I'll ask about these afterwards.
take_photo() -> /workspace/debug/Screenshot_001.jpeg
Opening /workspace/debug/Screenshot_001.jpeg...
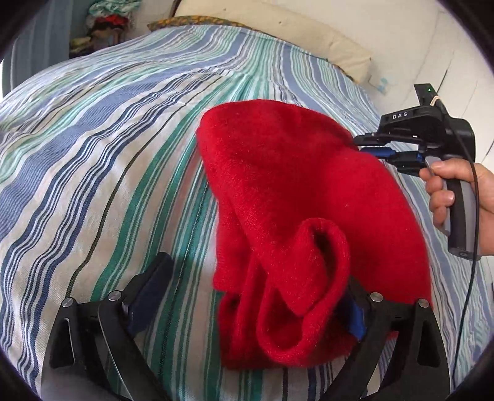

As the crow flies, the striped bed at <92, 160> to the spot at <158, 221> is 3.4 inches.
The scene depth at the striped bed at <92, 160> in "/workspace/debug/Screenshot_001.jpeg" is 4.5 inches.
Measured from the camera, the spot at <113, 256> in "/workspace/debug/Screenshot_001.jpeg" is 3.3 inches away.
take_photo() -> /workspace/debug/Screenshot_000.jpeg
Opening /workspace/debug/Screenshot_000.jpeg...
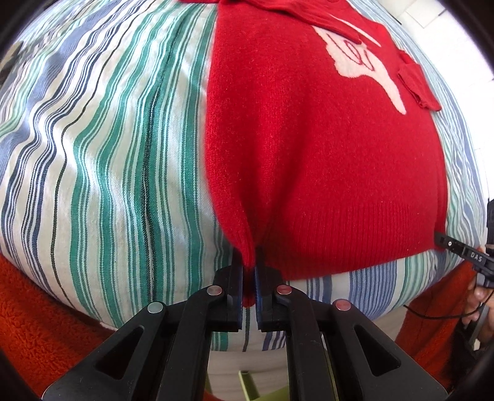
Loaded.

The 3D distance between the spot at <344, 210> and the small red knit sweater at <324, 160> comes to 1.2 inches.
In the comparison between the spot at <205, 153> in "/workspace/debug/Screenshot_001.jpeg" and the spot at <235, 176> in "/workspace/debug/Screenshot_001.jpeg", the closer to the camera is the spot at <235, 176> in "/workspace/debug/Screenshot_001.jpeg".
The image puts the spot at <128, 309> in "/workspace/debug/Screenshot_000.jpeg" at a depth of 3.2 inches.
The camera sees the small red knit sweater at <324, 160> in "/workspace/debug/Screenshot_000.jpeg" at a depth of 3.7 inches.
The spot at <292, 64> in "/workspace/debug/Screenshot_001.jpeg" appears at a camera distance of 35.7 inches.
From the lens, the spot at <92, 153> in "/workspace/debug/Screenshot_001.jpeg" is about 4.7 inches away.
